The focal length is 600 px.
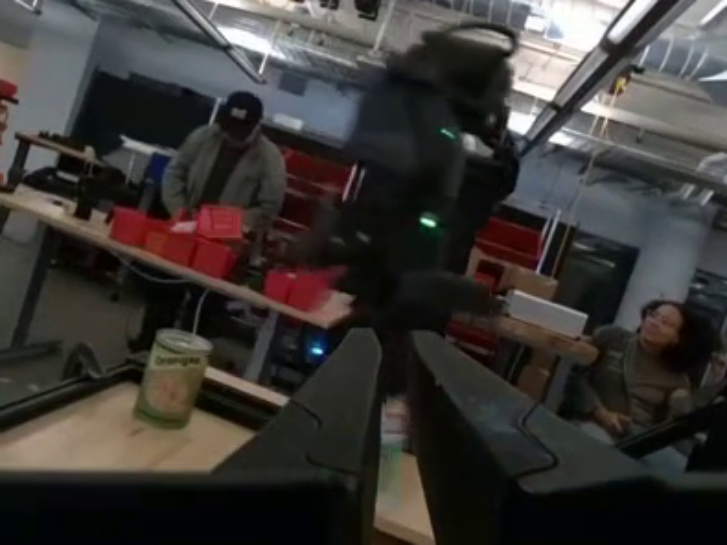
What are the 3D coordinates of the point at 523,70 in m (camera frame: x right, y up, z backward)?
(1.169, 1.477, -4.357)

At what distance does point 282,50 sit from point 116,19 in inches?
58.40

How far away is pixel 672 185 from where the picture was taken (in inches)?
189.65

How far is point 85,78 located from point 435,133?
17.582ft

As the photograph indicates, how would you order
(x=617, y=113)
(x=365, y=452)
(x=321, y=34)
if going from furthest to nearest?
(x=321, y=34), (x=617, y=113), (x=365, y=452)

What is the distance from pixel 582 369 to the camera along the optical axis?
2.388 metres

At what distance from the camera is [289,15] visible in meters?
4.559

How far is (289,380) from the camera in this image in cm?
364.7

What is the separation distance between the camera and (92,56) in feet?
16.274

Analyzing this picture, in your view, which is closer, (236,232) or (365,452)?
(365,452)

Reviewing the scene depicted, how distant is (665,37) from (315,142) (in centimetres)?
255.7

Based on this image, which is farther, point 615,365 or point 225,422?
point 615,365

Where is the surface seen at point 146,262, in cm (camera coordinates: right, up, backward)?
(-88.4, 4.1, -239.3)

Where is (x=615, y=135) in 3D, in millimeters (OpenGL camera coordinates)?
(1987, 1084, -4726)

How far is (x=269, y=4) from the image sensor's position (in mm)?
4539

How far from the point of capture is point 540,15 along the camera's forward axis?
12.184 ft

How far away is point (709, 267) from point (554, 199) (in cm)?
131.7

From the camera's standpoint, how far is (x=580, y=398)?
2.386 metres

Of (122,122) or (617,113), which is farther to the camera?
(122,122)

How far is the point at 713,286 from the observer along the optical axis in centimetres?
476.6

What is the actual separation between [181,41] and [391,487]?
5.153 metres

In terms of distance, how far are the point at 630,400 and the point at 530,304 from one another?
51.9cm

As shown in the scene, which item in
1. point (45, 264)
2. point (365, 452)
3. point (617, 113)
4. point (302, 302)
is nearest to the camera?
point (365, 452)
